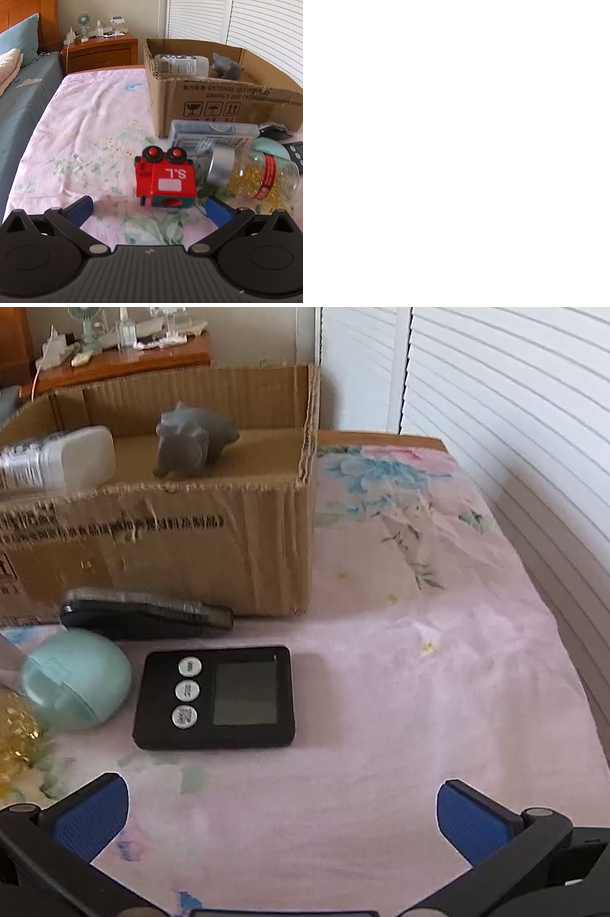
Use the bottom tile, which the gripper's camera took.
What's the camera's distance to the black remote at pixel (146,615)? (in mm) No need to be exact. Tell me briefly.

Roughly 215mm.

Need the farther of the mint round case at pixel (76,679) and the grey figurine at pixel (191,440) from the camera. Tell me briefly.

The grey figurine.

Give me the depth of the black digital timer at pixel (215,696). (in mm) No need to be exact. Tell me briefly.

It's roughly 203mm from the lens.

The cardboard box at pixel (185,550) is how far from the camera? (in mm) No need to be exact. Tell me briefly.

212mm, roughly.

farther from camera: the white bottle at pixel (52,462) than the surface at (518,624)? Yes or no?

yes

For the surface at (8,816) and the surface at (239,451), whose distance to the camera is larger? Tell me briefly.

The surface at (239,451) is deeper.

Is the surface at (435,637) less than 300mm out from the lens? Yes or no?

yes

